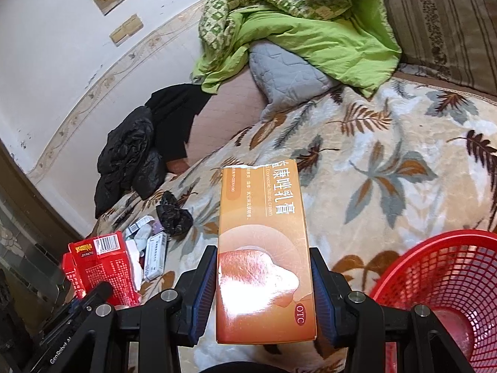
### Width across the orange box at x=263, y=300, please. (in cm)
4.5 cm

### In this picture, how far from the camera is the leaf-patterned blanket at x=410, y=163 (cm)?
28.0 cm

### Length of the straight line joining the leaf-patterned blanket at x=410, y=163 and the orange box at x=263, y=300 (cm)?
29.8 cm

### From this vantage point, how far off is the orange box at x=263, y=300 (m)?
0.098 m

